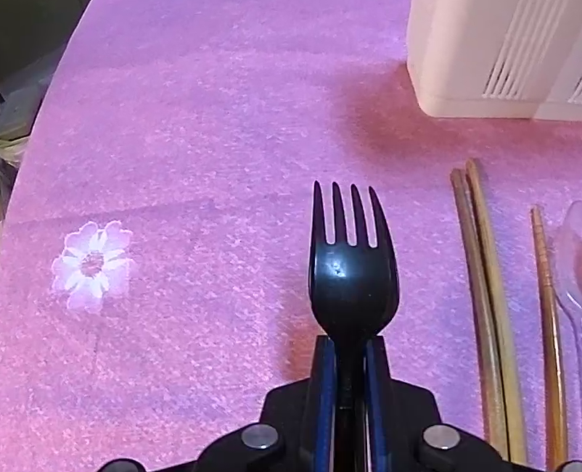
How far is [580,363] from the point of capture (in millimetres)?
154

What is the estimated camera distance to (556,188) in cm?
19.7

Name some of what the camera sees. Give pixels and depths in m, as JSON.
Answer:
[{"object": "table", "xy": [206, 93], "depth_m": 0.238}, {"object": "black plastic fork", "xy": [351, 267], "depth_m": 0.130}]

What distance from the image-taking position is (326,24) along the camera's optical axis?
0.266 meters

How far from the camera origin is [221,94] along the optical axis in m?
0.237

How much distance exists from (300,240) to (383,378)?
0.099 metres

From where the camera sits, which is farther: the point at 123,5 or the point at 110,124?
the point at 123,5

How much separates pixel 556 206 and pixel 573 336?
6.7 centimetres

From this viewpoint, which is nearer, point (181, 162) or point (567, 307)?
point (567, 307)

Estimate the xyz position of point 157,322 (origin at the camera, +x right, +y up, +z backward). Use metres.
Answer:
(-0.055, -0.035, -0.176)

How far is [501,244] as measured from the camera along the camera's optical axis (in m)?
0.184

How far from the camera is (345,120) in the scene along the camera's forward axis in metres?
0.223

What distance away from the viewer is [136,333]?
174 mm

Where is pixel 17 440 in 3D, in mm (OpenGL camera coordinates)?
(-121, -86, -151)

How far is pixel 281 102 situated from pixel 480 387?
170 millimetres

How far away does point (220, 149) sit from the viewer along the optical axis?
21.7 centimetres

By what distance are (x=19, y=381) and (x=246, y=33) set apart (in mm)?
234

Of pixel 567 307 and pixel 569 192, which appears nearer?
pixel 567 307
